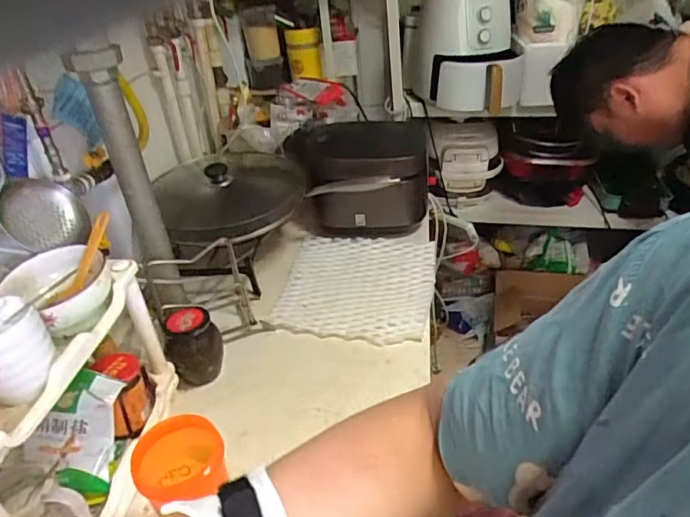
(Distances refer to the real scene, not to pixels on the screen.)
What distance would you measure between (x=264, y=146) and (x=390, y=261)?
0.441 metres

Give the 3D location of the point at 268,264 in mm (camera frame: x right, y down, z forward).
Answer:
(-164, 12, 1117)

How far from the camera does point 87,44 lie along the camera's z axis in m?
0.739

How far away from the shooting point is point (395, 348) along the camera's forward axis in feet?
2.875

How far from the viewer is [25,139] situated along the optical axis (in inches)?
30.45

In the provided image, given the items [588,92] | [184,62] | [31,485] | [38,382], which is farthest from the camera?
[184,62]

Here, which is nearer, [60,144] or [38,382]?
[38,382]

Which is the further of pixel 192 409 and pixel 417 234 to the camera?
pixel 417 234

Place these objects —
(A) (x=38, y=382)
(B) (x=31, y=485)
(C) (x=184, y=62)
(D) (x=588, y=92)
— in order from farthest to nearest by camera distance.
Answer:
(C) (x=184, y=62), (D) (x=588, y=92), (B) (x=31, y=485), (A) (x=38, y=382)

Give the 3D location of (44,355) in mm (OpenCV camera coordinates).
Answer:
(-319, 103, 560)

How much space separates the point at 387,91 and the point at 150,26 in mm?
735

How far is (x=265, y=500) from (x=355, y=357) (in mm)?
538

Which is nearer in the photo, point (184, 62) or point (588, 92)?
point (588, 92)

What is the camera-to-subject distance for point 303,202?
3.577ft

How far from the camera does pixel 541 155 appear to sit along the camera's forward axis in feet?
5.569

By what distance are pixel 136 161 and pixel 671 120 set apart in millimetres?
1036

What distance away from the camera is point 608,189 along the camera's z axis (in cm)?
179.9

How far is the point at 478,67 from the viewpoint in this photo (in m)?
1.441

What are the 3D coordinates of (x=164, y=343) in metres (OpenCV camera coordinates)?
(-0.278, 0.131, 0.806)

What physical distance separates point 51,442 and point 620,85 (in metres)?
1.074

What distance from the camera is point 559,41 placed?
1.556 metres

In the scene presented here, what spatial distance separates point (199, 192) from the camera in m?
1.127

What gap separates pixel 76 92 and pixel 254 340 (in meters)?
0.500
